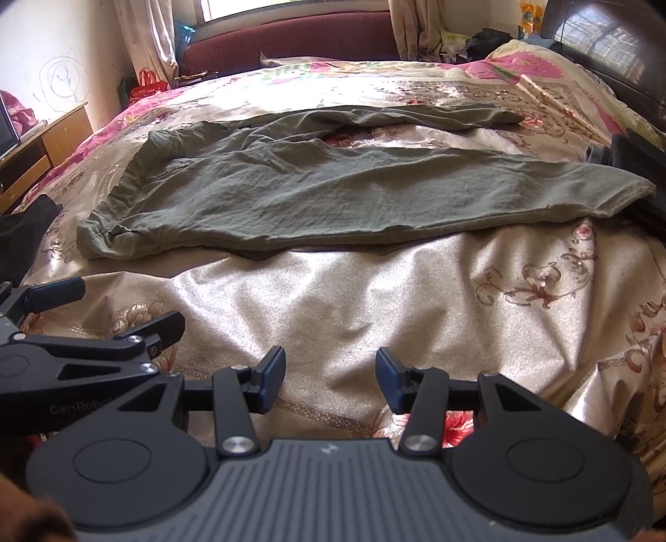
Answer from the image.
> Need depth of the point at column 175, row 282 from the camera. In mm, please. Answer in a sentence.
Seen from the camera, the point at column 175, row 282 lies at a depth of 218 mm.
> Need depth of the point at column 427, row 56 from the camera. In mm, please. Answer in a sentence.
Seen from the camera, the point at column 427, row 56 lies at a depth of 1679 mm.
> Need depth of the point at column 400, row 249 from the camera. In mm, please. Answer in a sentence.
Seen from the camera, the point at column 400, row 249 lies at a depth of 264 mm.
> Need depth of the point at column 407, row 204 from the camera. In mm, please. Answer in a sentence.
Seen from the camera, the point at column 407, row 204 lies at a depth of 305 mm.
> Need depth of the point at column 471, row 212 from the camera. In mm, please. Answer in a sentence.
Seen from the camera, the point at column 471, row 212 lies at a depth of 278 mm.
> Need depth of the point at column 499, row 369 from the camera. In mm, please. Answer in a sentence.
Seen from the camera, the point at column 499, row 369 lies at a depth of 173 mm.
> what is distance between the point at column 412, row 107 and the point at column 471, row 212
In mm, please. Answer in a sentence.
As the crow flies, the point at column 412, row 107 to the point at column 471, row 212 is 359 mm.
